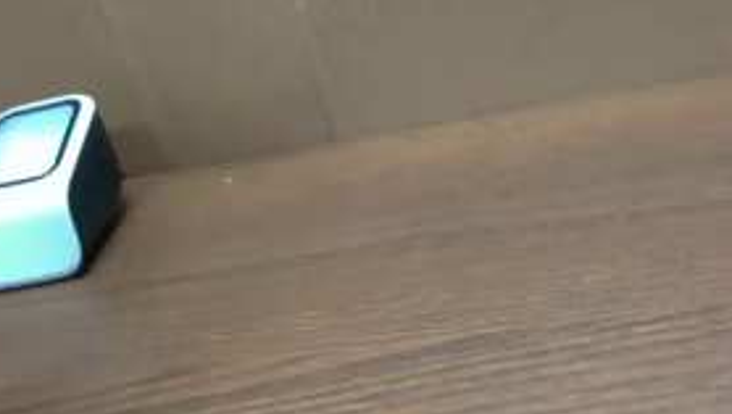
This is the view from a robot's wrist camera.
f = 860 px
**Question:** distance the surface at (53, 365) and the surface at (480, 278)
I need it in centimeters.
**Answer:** About 24.4cm apart.

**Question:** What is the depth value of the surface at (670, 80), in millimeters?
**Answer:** Depth: 595mm.

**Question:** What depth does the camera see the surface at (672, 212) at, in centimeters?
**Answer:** It's about 45.7cm away.

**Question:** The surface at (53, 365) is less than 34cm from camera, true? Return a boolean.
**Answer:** False

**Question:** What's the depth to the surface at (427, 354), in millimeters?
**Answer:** That's 406mm.

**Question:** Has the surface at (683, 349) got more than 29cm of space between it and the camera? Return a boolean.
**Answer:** True

